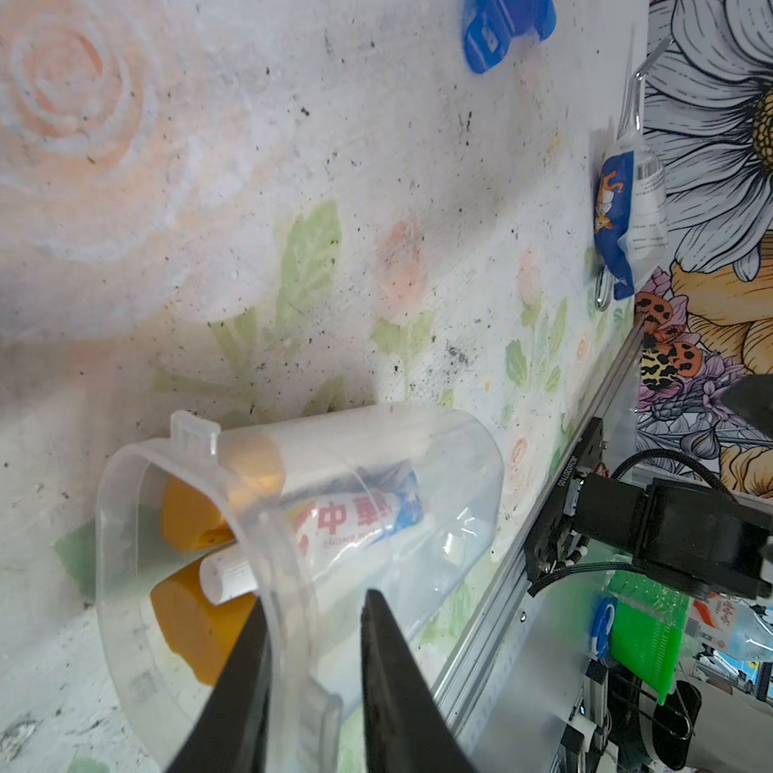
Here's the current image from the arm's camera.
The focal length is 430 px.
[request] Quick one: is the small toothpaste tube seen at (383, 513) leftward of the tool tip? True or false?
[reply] false
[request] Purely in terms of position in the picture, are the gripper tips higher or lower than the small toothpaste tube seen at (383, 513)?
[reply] In the picture, the gripper tips appear lower than the small toothpaste tube seen at (383, 513).
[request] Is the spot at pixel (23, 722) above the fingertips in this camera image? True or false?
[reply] False.
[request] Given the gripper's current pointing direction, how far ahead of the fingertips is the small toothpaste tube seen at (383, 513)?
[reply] Still 38mm.
